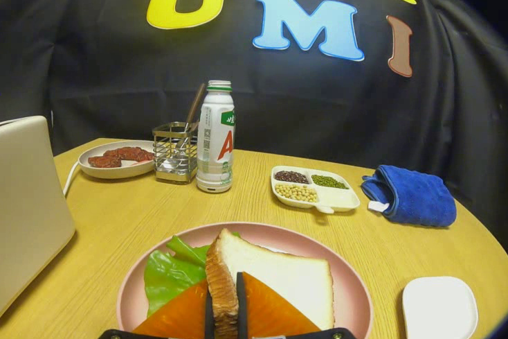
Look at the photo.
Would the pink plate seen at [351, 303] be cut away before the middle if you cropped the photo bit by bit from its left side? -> No.
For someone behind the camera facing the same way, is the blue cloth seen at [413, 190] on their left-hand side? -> No.
